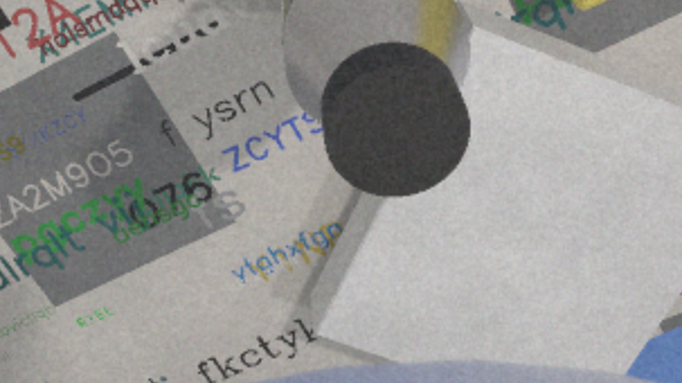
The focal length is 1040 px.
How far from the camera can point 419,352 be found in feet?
1.245

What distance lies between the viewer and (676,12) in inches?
13.80

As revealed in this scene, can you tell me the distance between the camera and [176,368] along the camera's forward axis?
40.9cm

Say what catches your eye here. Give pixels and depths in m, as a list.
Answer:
- box [545,215]: 0.355 m
- bottle [372,39]: 0.222 m

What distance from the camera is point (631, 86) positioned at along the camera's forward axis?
0.336 meters

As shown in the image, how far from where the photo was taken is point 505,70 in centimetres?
32.8

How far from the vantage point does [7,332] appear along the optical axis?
0.396 metres

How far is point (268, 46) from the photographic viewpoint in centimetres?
34.6

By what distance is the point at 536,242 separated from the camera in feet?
1.180
